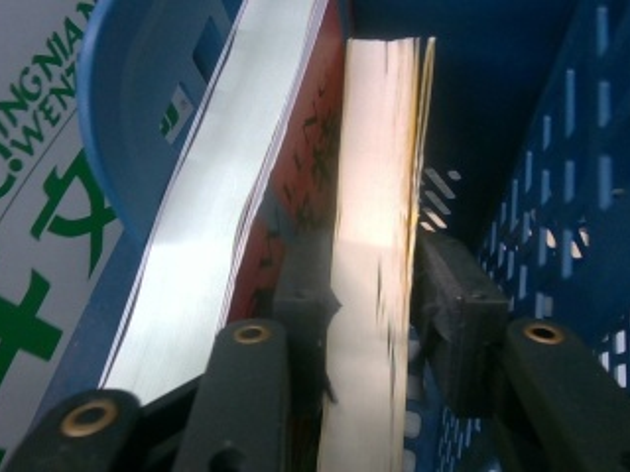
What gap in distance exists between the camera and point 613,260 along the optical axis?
64mm

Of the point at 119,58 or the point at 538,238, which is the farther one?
the point at 538,238

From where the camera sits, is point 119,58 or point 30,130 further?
point 30,130

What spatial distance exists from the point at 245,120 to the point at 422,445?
0.840 ft

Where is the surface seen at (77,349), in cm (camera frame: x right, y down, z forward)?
(-7.7, 3.7, 14.2)

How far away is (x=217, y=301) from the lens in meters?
0.067

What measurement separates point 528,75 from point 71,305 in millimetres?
161

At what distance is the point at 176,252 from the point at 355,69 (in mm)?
58

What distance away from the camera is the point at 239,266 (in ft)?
0.250

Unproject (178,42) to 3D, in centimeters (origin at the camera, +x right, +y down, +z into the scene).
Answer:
(-2.6, -3.7, 8.2)

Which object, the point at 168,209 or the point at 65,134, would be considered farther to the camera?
the point at 65,134

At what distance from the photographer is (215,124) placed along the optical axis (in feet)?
0.297

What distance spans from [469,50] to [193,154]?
94 millimetres

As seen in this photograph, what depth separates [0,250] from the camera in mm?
114

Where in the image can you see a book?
(373, 195)

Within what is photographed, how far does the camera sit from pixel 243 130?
89 millimetres

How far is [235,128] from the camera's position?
8.9 cm

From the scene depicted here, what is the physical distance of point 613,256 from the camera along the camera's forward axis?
67mm
